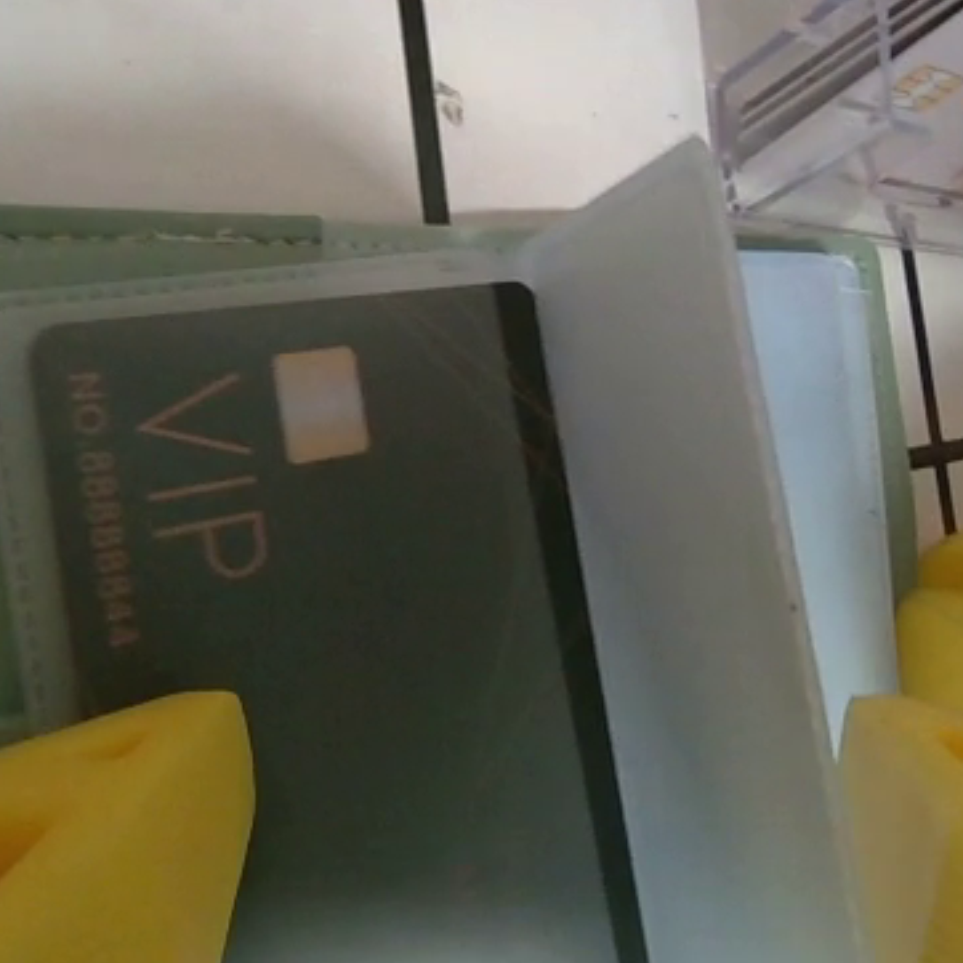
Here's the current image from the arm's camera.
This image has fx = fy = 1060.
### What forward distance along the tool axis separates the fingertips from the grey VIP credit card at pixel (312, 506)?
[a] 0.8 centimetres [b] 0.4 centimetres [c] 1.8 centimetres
[c] 1.8 centimetres

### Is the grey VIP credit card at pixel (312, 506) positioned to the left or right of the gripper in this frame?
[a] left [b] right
[a] left

